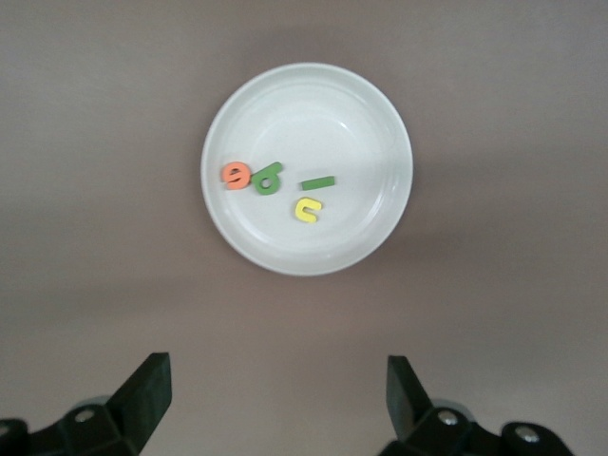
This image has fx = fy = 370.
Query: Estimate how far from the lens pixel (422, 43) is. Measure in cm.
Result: 34.8 cm.
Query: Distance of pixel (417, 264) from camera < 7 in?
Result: No.
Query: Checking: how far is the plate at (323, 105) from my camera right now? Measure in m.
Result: 0.344 m.
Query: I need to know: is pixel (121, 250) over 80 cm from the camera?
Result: No.
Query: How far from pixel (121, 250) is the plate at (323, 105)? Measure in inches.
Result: 9.9 in.
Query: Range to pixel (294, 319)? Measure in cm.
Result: 41.9 cm.
